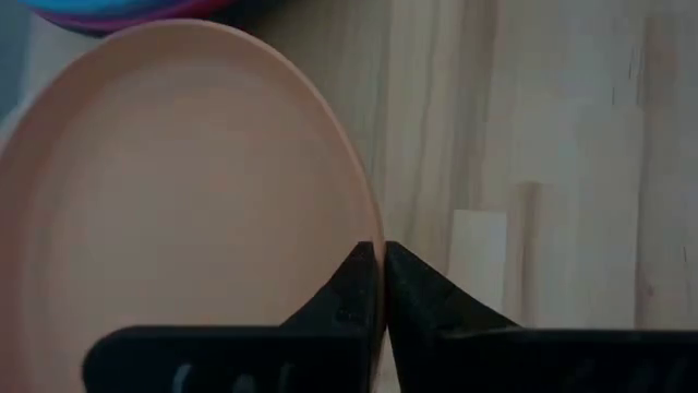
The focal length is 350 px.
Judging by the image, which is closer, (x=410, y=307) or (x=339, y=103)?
(x=410, y=307)

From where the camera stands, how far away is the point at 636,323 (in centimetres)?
25.5

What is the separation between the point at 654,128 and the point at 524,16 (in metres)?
0.132

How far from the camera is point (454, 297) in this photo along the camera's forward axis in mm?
70

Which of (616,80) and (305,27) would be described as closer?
(616,80)

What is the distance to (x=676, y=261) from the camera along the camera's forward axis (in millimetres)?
254

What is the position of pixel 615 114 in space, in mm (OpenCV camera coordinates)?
(204, -66, 269)

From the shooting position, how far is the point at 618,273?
10.22 inches

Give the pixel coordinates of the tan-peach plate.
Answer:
(175, 207)

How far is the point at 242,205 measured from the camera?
0.460 ft

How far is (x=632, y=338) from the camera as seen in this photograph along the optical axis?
0.116 feet

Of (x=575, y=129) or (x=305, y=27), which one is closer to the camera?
(x=575, y=129)

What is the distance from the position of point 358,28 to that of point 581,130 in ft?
0.663

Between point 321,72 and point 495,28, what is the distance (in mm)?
151

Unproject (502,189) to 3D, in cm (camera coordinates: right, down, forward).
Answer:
(11.9, -0.9, 27.8)

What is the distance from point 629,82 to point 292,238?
29.2cm

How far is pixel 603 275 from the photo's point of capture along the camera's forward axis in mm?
261

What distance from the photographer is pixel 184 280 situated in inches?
5.58
